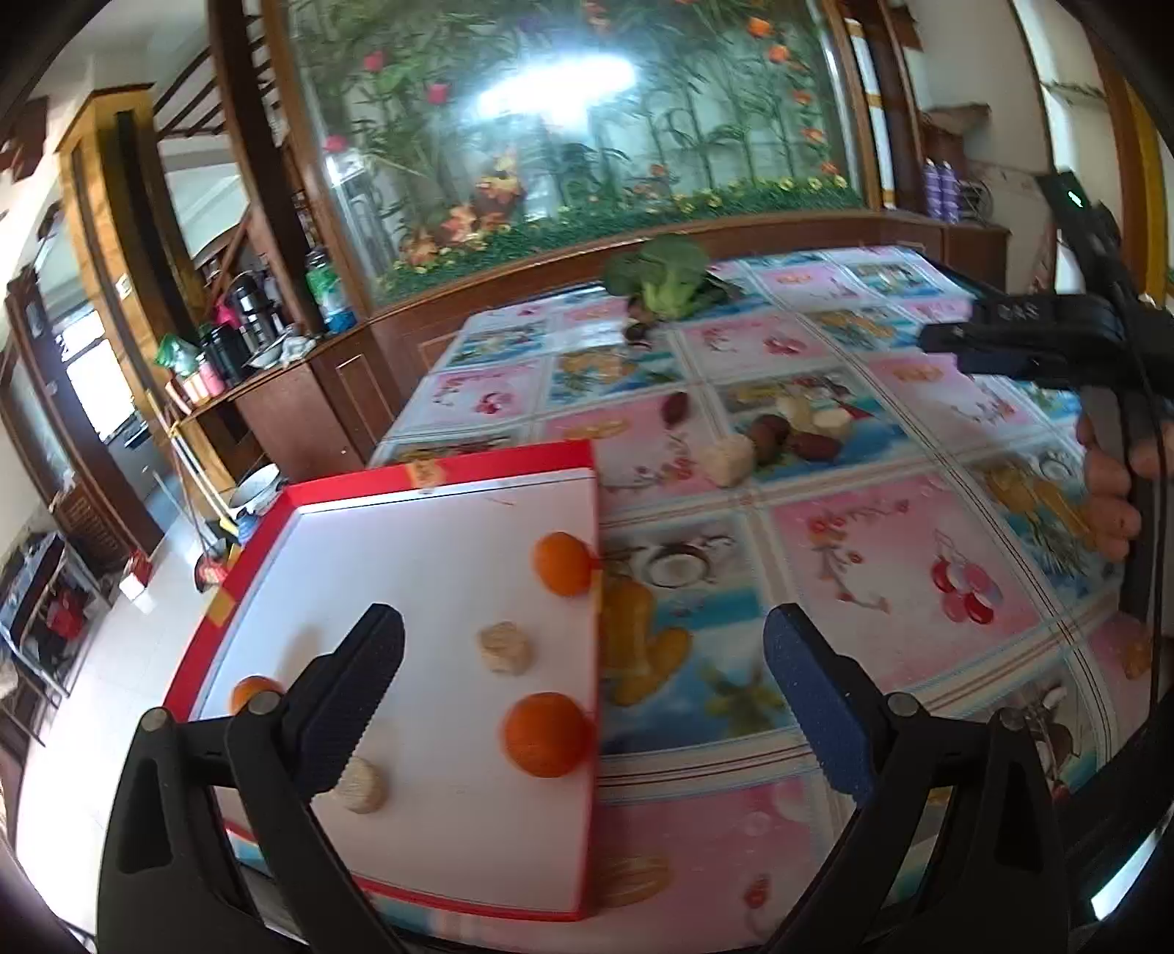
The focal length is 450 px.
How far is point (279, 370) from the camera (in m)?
1.203
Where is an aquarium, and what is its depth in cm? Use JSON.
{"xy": [483, 133], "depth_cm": 103.1}
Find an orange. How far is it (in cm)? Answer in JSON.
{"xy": [544, 730], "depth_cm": 13.9}
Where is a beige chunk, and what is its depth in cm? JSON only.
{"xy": [727, 461], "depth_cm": 25.0}
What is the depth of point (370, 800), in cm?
13.6
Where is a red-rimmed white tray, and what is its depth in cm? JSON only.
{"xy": [475, 836], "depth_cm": 13.1}
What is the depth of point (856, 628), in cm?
16.7
